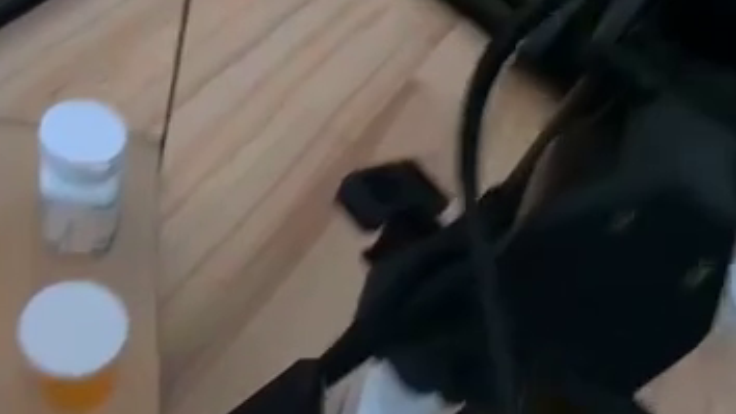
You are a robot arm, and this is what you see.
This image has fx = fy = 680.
From the point of view of a person staring straight into this camera, is the white bottle at (82, 130) toward their left or right?
Answer: right
To drop the white bottle at (82, 130) out of the shot soonest, which way should the camera pan, right or left?
Answer: right
